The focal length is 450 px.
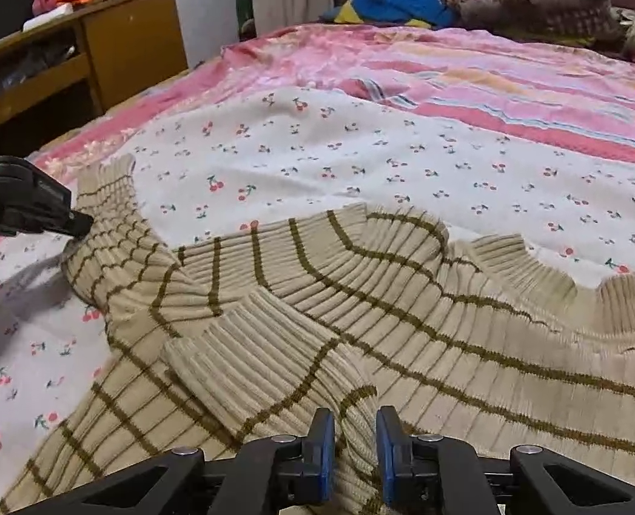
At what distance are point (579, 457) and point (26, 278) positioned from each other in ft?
1.314

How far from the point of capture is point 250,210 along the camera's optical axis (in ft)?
1.119

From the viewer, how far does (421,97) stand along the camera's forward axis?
52.8cm

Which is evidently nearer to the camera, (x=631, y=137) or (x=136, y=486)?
(x=136, y=486)

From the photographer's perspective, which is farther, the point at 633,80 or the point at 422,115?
the point at 633,80

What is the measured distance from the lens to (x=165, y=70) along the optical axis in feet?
4.131

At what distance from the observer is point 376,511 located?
130 millimetres

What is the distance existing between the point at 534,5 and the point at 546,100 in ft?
3.155

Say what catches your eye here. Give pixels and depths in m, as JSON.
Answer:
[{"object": "cherry sheet", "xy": [413, 163], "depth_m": 0.372}, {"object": "striped sweater", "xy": [473, 328], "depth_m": 0.210}]

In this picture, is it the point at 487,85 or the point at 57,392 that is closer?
the point at 57,392

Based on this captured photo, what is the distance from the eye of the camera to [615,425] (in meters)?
0.152

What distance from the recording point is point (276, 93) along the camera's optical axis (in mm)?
458

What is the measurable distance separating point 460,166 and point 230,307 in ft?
0.778

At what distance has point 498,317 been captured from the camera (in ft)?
0.678

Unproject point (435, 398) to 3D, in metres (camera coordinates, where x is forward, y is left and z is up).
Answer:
(0.185, -0.051, -0.061)

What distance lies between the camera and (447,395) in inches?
7.28

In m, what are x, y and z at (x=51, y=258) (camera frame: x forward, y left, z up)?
(0.346, 0.232, 0.006)

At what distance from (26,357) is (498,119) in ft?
1.610
